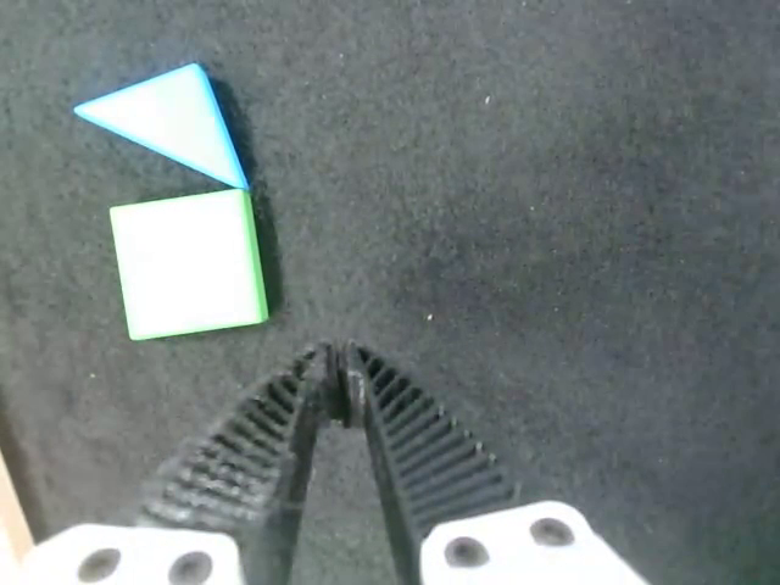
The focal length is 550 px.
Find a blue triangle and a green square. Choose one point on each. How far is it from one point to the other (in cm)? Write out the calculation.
Blue triangle: pixel (166, 112), depth ≈ 14.1 cm
Green square: pixel (187, 262), depth ≈ 14.3 cm
Difference across the image ≈ 3.8 cm
Depth difference = 14.3 − 14.1 = 0.2 cm
Total distance = √(difference across the image² + depth difference²) = √(3.8² + 0.2²) = 3.8 cm
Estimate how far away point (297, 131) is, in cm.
14.9
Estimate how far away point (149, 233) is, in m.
0.143
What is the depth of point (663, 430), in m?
0.148
